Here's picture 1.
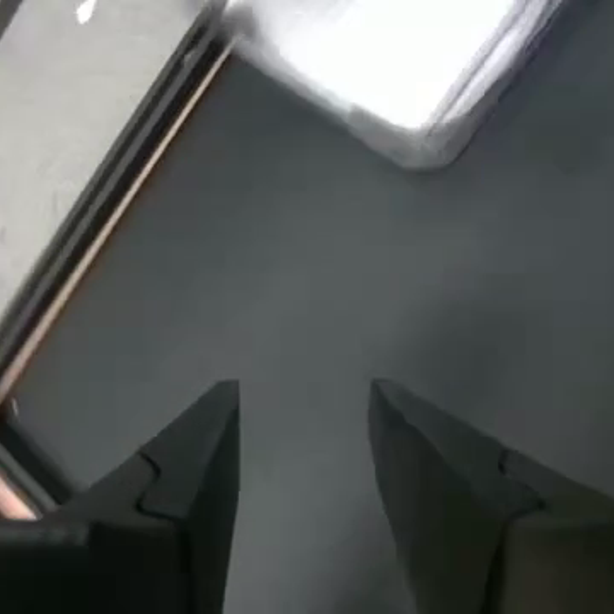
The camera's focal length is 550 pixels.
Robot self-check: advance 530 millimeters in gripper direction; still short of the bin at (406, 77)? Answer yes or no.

no

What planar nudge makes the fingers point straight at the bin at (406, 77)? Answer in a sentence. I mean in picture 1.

The alignment correction needed for the bin at (406, 77) in the gripper frame is 77 millimeters to the right and 75 millimeters up.

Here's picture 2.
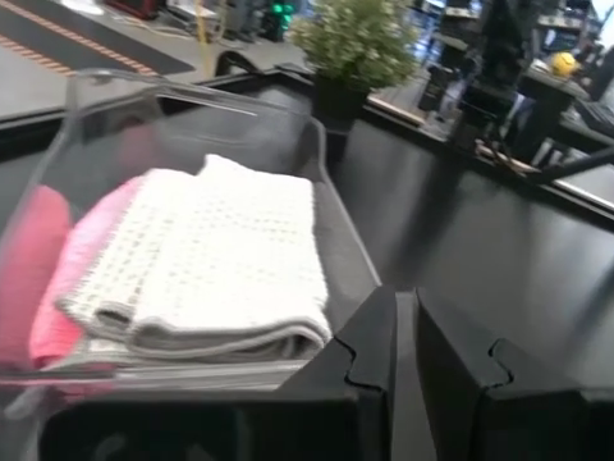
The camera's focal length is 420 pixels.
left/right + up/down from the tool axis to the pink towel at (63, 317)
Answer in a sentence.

To line the gripper up with the pink towel at (63, 317), it should move 148 millimeters to the left and 43 millimeters down.

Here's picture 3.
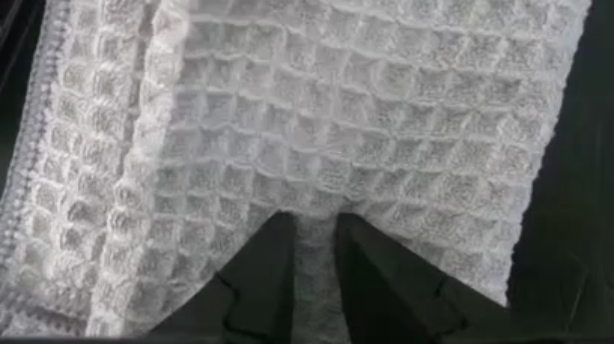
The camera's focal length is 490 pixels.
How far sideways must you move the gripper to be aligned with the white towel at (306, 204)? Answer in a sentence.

The left/right gap between the gripper fingers and the white towel at (306, 204) measures 3 millimeters to the left.

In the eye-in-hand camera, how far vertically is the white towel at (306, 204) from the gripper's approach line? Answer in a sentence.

The gripper's vertical error to the white towel at (306, 204), expressed in its own frame, is 10 millimeters up.

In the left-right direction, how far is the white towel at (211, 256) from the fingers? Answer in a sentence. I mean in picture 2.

In the left-right direction, the white towel at (211, 256) is displaced from the claw by 96 millimeters to the left.

